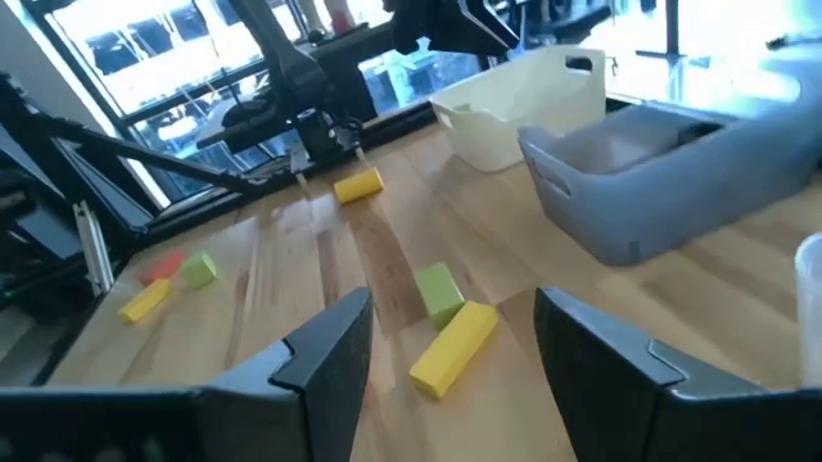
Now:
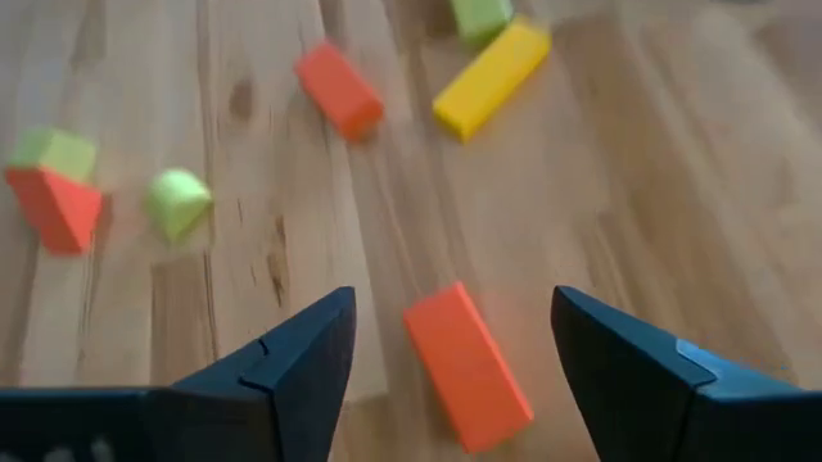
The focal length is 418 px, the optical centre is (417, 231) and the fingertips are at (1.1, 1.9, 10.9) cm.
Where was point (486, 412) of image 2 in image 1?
out of view
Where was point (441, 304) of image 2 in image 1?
out of view
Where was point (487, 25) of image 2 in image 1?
[449, 308]
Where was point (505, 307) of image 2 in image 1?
out of view
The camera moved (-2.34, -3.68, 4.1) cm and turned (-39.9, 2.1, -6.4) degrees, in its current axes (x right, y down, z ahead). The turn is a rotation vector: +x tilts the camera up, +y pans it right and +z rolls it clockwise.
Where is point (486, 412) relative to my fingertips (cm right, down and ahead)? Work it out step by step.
Same point in image 1: out of view, so can't triangulate
Depth ≈ 15.8 cm
Right of the camera = (x - centre x) · depth / focal length = (486 - 417) · 15.8 / 418 = 2.6 cm
Down from the camera = (y - centre y) · depth / focal length = (412 - 231) · 15.8 / 418 = 6.8 cm
From the fingertips = (right, down, depth) - fingertips = (2.6, 6.8, 15.8) - (1.1, 1.9, 10.9) = (1.5, 4.9, 4.9) cm
Would closing now pinch that exact spot? no
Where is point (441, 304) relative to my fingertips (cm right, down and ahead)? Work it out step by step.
Same point in image 1: out of view, so can't triangulate
Depth ≈ 17.5 cm
Right of the camera = (x - centre x) · depth / focal length = (441 - 417) · 17.5 / 418 = 1.0 cm
Down from the camera = (y - centre y) · depth / focal length = (304 - 231) · 17.5 / 418 = 3.1 cm
From the fingertips = (right, down, depth) - fingertips = (1.0, 3.1, 17.5) - (1.1, 1.9, 10.9) = (-0.1, 1.2, 6.6) cm
Would closing now pinch that exact spot? no
